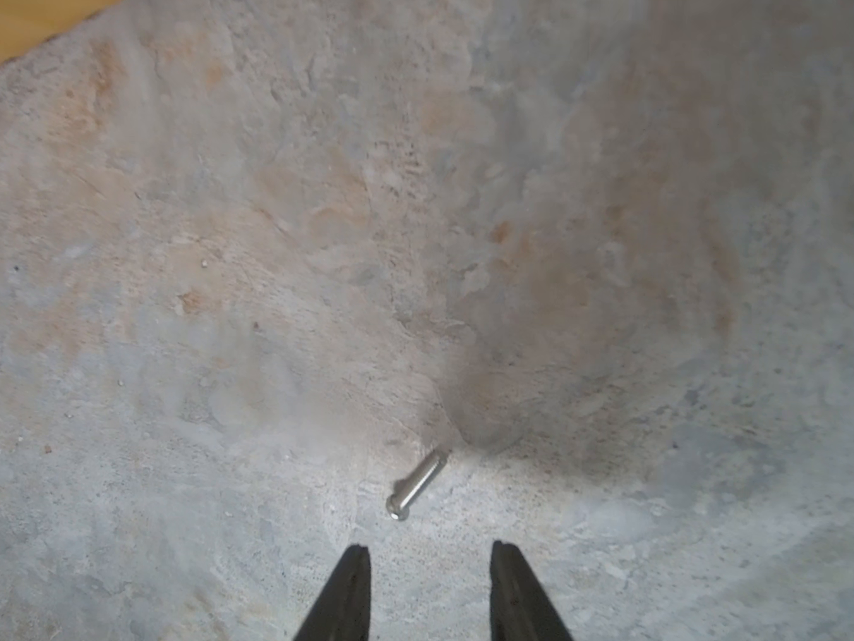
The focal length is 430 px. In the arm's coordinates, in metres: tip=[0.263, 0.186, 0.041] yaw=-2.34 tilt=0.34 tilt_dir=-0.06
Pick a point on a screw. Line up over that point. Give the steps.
Screw: at (408, 489)
Spot straight below the gripper: (457, 484)
Offset right in the picture ≈ -0.014 m
Offset up in the picture ≈ -0.004 m
Picture right, in the arm's axes = (cos(yaw), sin(yaw)) = (cos(-2.34), sin(-2.34)) = (-0.696, -0.718)
Picture up, in the arm's axes = (-sin(yaw), cos(yaw)) = (0.718, -0.696)
Move = offset right × picture right + offset up × picture up = -0.014 × (-0.696, -0.718) + (-0.004) × (0.718, -0.696) = (0.007, 0.013) m
New position = tip + move = (0.263, 0.186) + (0.007, 0.013) = (0.270, 0.199) m
Length of the move = √(0.007² + 0.013²) = 0.015 m
Lined up before moving (within 0.02 m)? 0.015 < 0.02, so yes
